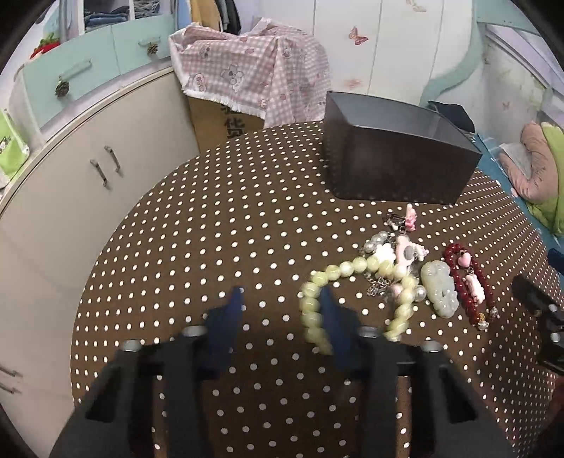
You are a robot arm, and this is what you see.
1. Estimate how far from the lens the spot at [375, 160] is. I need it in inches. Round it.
6
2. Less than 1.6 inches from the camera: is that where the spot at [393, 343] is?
no
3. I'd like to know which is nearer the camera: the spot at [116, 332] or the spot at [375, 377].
spot at [375, 377]
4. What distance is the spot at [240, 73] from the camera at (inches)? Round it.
24
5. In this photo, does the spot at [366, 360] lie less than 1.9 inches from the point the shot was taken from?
no
